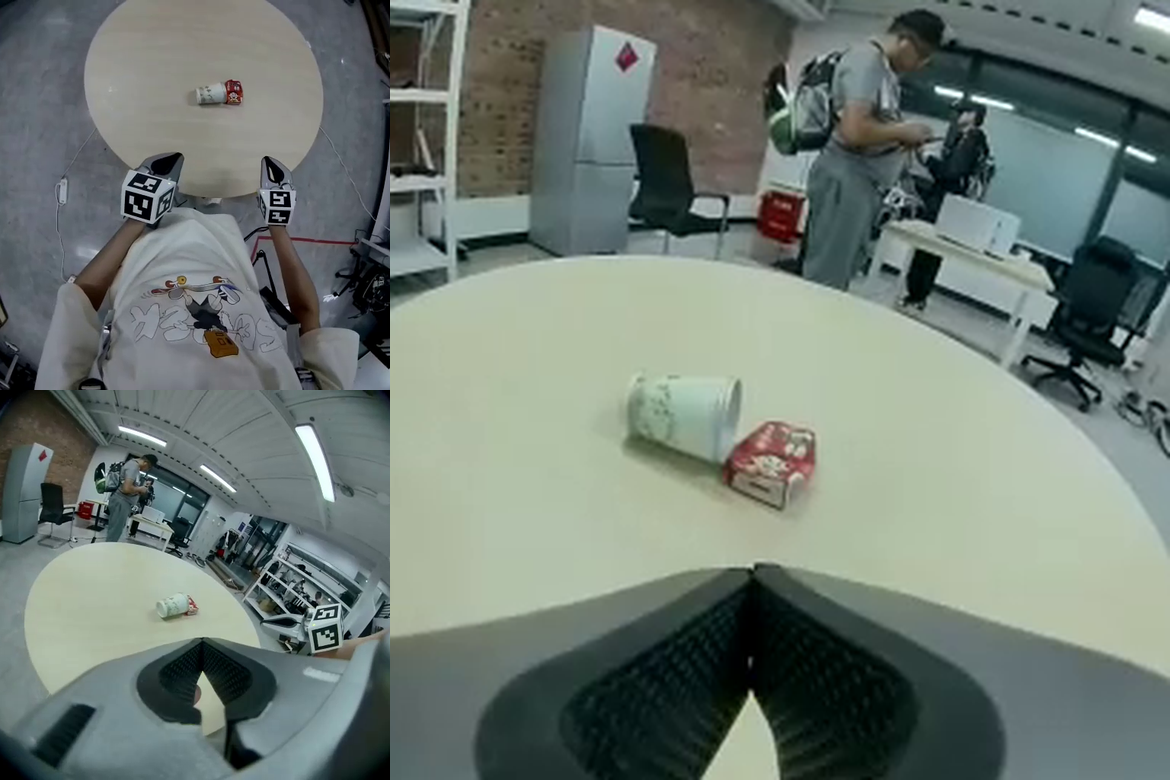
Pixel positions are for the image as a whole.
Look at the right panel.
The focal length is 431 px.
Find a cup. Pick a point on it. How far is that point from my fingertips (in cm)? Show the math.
Where the fingertips would meet: at (736, 565), depth ≈ 10.7 cm
Cup: at (687, 407), depth ≈ 34.6 cm
Forward = object depth − fingertip depth = 34.6 − 10.7 = 23.9 cm
Right of the fingertips ≈ -5.4 cm
Down from the fingertips ≈ -1.5 cm
Distance = √(forward² + right² + down²) = √(23.9² + (-5.4)² + (-1.5)²) = 24.5 cm
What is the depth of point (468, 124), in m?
2.239
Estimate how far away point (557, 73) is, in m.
2.329
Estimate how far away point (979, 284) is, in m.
4.193
